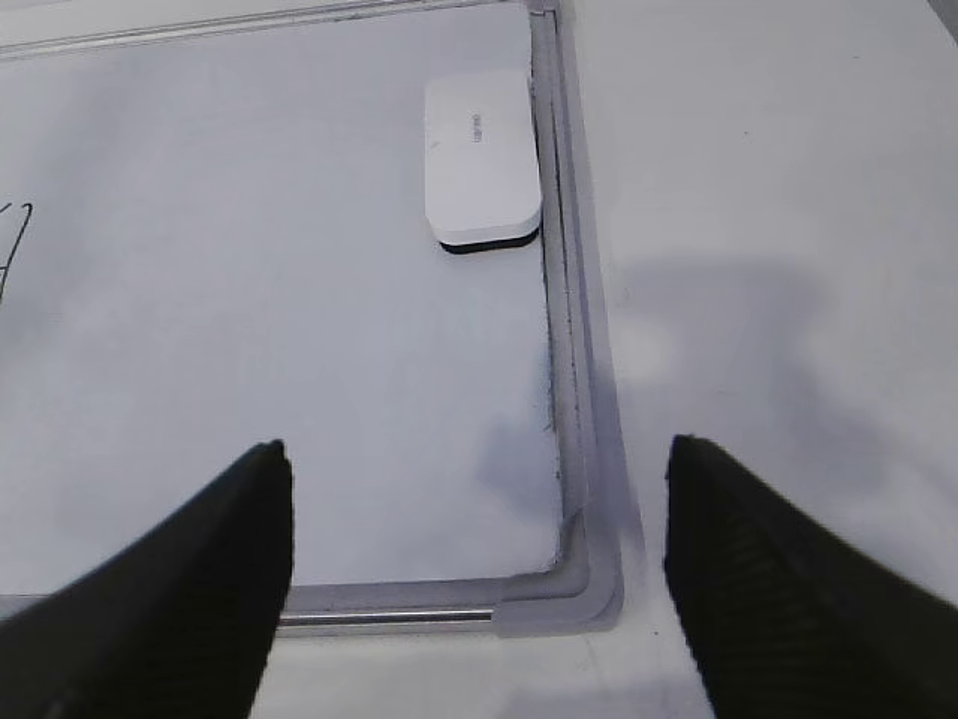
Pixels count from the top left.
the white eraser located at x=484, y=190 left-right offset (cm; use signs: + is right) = 1
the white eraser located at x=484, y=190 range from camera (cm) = 39
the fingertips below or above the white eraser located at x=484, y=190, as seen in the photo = below
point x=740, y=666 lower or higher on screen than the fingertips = lower
